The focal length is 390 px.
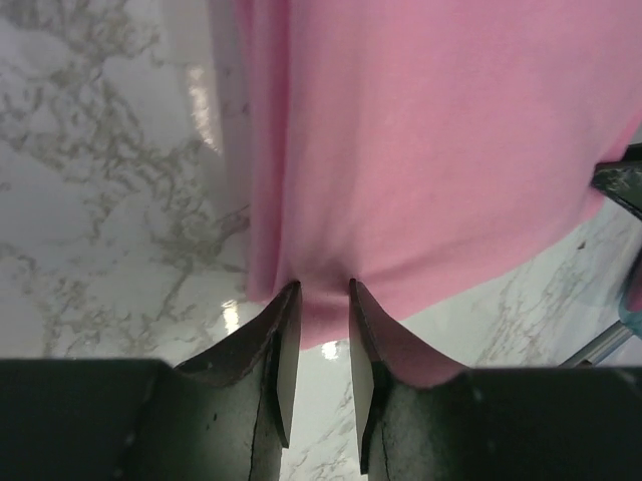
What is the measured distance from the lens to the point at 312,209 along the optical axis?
13.6cm

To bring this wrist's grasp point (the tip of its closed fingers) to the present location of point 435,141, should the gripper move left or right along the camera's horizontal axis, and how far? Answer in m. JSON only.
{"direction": "right", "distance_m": 0.045}

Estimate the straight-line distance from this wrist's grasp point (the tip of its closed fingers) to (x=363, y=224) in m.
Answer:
0.030

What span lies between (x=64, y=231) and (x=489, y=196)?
17.4cm

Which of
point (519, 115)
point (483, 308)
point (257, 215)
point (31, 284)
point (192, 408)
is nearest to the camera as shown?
point (192, 408)

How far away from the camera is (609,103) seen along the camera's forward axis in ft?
0.688

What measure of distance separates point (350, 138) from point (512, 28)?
80 millimetres

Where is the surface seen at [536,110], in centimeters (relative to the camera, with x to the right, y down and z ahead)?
(9.7, -6.1, 18.0)

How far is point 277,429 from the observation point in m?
0.096

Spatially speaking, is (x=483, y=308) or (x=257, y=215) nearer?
(x=257, y=215)

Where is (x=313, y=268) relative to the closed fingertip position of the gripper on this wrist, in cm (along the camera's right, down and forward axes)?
(-0.3, -0.9, 0.1)

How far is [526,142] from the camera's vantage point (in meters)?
0.187

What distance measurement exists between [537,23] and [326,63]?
0.325 ft

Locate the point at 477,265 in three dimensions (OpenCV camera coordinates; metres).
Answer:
(0.083, 0.012, 0.215)

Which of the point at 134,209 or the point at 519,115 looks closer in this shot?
the point at 134,209

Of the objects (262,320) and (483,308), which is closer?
(262,320)

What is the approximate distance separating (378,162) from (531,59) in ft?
0.276

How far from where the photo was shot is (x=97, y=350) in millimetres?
125

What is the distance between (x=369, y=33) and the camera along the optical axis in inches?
4.57

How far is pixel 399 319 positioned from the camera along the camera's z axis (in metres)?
0.200

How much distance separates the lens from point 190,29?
0.317ft

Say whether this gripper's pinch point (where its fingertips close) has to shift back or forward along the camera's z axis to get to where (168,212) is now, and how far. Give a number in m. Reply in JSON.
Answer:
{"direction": "back", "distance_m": 0.033}

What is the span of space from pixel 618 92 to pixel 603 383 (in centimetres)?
23.9

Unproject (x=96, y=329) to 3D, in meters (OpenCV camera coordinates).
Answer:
(-0.072, 0.027, 0.122)

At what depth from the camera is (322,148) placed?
0.418 feet

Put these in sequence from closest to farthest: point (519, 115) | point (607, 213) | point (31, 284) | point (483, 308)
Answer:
point (31, 284), point (519, 115), point (483, 308), point (607, 213)

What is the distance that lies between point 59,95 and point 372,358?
91mm
